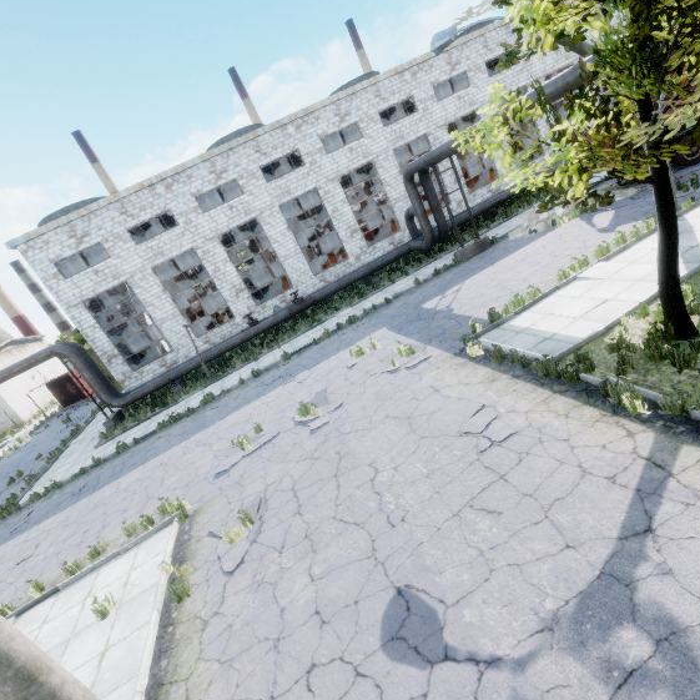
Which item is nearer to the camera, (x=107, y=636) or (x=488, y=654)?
(x=488, y=654)

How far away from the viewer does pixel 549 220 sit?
18.9m

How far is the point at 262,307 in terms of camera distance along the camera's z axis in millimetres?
27794

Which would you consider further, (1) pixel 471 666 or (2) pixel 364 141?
(2) pixel 364 141

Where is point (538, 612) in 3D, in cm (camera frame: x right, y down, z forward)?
(212, 294, 434)

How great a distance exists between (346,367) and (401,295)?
23.6 ft

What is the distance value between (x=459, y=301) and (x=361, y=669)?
1253cm

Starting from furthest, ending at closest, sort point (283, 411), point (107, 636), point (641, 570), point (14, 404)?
point (14, 404) → point (283, 411) → point (107, 636) → point (641, 570)

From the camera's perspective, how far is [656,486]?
16.5ft

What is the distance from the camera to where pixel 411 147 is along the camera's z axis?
151 feet

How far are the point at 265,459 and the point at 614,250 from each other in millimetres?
12199

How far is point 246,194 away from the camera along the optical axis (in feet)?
86.0

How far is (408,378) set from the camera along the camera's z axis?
36.6 feet

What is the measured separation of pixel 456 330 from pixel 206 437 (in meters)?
9.50

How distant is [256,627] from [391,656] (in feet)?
7.73

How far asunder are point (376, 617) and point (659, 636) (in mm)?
3119

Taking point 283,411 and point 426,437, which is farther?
point 283,411

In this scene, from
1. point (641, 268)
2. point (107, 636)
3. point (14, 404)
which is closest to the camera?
point (107, 636)

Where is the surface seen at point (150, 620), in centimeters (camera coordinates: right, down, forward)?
(-359, 488, 711)

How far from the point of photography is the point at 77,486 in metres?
16.1

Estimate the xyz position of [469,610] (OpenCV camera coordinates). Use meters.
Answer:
(1.45, 3.15, 4.69)

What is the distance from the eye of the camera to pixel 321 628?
540 cm

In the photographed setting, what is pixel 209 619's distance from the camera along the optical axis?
6.49 meters
